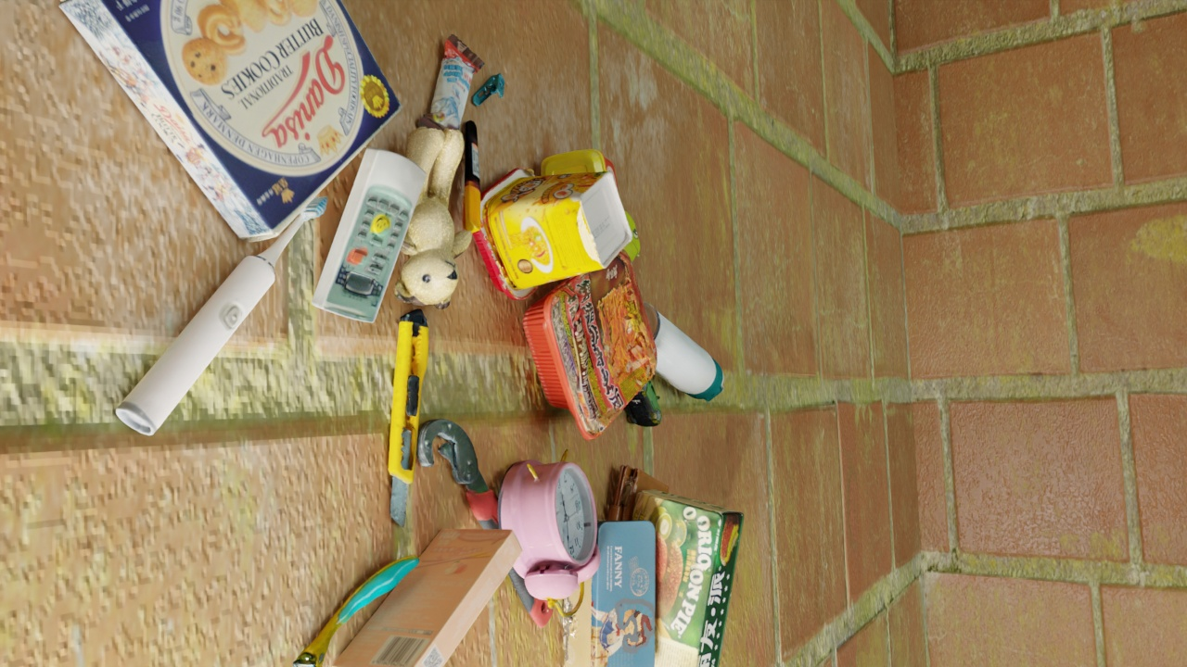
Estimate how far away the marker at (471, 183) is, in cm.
80.9
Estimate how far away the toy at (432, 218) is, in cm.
73.3
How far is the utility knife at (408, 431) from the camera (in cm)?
72.8
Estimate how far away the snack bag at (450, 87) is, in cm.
79.9
